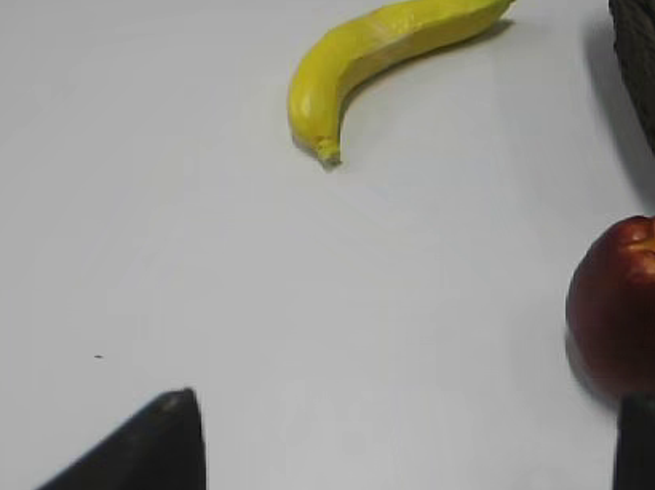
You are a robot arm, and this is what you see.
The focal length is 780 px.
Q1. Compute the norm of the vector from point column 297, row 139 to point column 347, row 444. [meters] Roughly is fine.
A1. 0.20 m.

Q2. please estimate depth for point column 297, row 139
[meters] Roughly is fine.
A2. 0.48 m.

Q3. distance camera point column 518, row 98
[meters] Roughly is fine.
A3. 0.49 m.

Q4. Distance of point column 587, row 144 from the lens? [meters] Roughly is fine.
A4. 0.46 m.

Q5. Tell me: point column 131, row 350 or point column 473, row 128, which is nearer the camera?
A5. Point column 131, row 350.

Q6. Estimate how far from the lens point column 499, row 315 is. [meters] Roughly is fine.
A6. 0.39 m.

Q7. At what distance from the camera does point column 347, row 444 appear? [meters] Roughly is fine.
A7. 0.36 m.

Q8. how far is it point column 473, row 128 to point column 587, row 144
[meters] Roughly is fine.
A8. 0.07 m.

